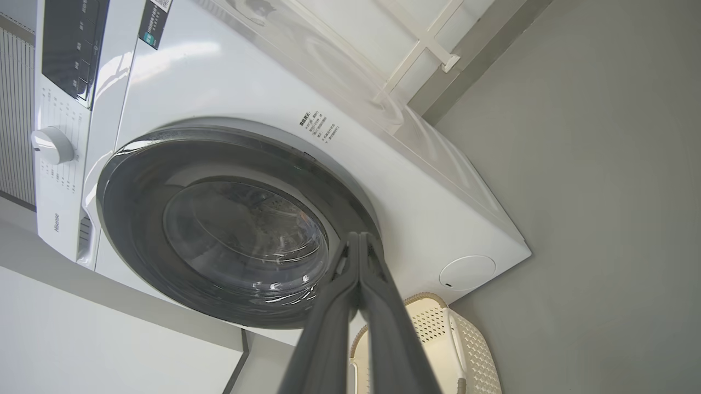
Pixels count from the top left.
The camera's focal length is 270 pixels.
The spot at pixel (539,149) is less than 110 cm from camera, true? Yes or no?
yes

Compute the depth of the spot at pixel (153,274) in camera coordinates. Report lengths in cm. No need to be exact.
47 cm

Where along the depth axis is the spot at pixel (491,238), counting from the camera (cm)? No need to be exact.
45 cm

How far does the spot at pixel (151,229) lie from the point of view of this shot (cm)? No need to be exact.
43 cm

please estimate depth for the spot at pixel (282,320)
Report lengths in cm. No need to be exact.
56 cm

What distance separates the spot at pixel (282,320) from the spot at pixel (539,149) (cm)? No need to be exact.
69 cm

